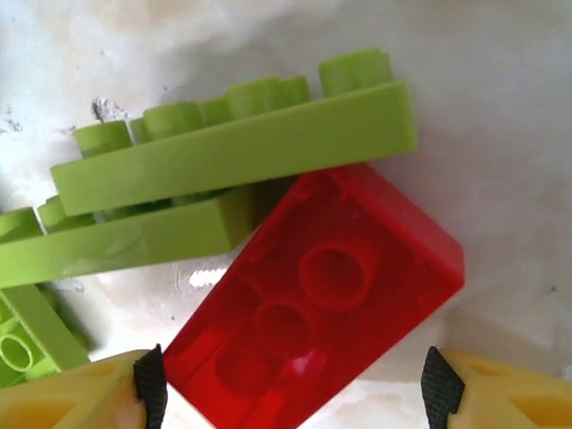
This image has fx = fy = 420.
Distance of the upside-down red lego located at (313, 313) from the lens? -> 3 inches
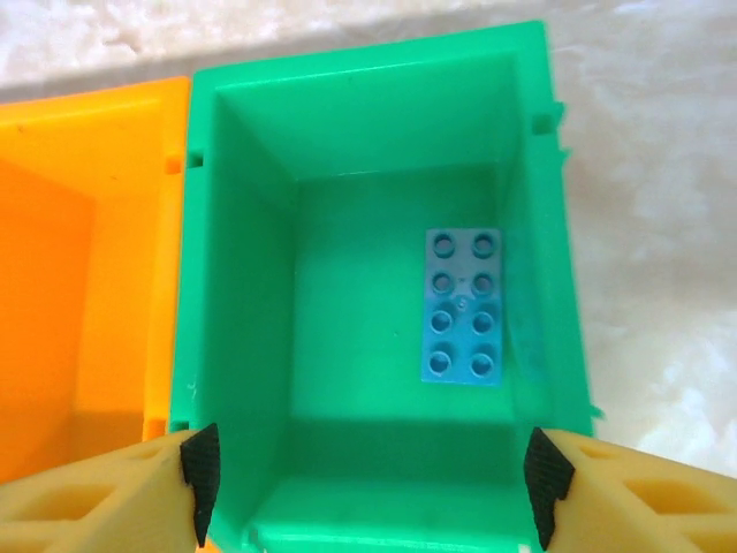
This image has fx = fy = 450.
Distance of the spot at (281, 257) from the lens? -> 8 inches
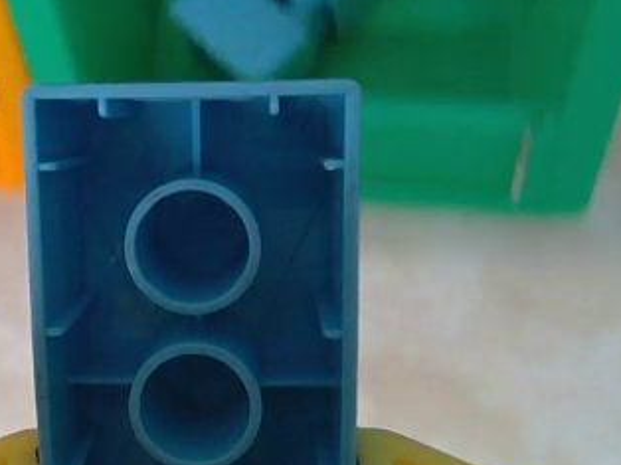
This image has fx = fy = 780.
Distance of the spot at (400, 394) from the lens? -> 8 inches
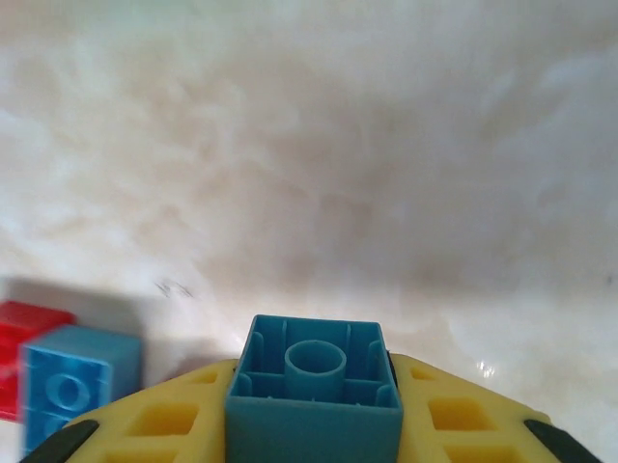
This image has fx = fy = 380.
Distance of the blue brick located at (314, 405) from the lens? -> 3 inches
